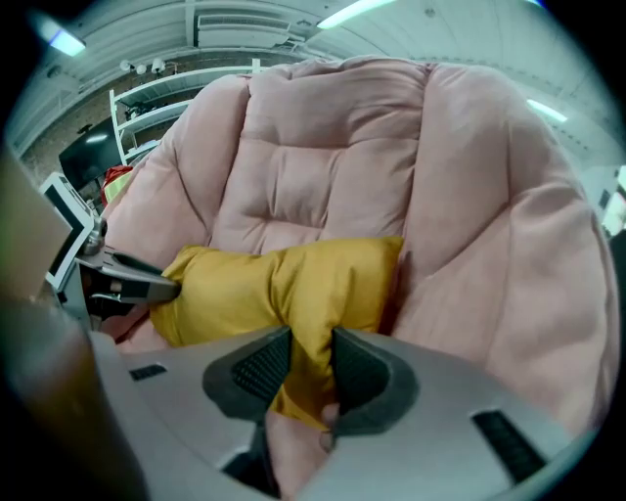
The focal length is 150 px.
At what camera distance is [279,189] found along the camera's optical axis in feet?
0.788

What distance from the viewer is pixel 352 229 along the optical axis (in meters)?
0.195

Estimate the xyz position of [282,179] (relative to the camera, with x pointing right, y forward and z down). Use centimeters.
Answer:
(-5.6, 23.6, -12.6)

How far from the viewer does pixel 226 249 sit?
0.260 meters

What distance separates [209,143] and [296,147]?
179 mm

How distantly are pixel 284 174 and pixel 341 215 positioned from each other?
0.127 metres

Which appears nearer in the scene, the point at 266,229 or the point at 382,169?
the point at 382,169

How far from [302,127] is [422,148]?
0.625 feet

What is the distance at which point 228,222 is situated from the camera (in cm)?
25.9

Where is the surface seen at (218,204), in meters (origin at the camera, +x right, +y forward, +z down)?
(-0.203, 0.272, -0.100)

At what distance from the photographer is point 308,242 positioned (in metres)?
0.240

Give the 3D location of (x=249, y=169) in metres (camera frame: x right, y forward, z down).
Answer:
(-0.121, 0.242, -0.155)

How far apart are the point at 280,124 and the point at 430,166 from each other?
254 mm

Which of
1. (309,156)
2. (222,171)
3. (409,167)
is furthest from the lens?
(222,171)

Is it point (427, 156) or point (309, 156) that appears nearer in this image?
point (427, 156)

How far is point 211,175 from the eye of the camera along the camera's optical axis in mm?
240

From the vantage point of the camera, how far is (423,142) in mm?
145

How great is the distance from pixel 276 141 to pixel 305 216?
165 mm

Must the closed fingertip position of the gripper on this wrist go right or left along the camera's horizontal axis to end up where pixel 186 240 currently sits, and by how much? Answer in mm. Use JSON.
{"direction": "left", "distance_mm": 238}

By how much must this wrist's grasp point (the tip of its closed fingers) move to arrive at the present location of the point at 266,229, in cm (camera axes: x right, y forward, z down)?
(-8.3, 15.9, -9.6)

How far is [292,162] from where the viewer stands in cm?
23.2

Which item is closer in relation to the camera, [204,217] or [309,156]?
[309,156]

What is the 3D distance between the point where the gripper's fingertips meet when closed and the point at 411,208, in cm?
17.2

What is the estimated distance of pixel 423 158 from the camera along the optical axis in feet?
0.475

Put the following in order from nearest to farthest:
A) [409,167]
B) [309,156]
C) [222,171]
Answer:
[409,167]
[309,156]
[222,171]

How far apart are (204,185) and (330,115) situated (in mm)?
262
